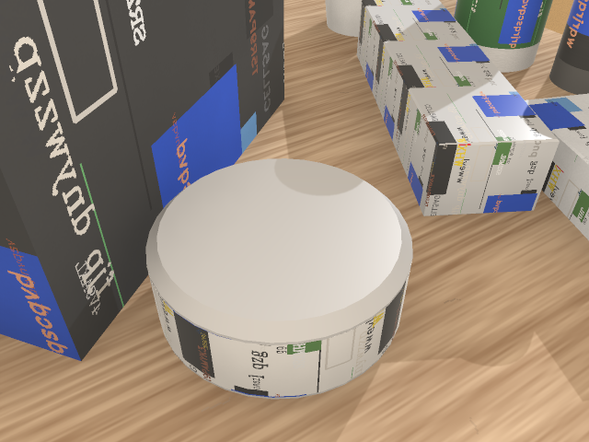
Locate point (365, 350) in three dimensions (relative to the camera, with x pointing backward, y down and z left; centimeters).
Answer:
(-15.9, 3.8, -2.1)

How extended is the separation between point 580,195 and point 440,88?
74 mm

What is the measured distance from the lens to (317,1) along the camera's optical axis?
1.437 feet

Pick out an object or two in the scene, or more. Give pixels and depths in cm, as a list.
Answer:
- can (279,276): 15.6 cm

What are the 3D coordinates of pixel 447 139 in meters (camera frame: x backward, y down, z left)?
(-0.210, -0.032, -0.060)

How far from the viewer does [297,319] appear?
0.144 m

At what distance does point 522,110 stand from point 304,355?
14.9cm

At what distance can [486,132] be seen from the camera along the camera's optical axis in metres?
0.215

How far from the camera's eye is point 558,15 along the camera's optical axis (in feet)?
5.454

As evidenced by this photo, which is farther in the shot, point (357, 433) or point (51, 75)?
point (357, 433)

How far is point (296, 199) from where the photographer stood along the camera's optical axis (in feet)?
0.601

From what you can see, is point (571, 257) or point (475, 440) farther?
point (571, 257)

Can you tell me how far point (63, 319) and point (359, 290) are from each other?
0.288 ft

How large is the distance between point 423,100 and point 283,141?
0.075m

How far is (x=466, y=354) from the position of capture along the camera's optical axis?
0.583ft

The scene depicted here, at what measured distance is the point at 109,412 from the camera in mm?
161

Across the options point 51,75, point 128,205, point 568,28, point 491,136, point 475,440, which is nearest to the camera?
point 51,75

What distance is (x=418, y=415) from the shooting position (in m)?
0.161
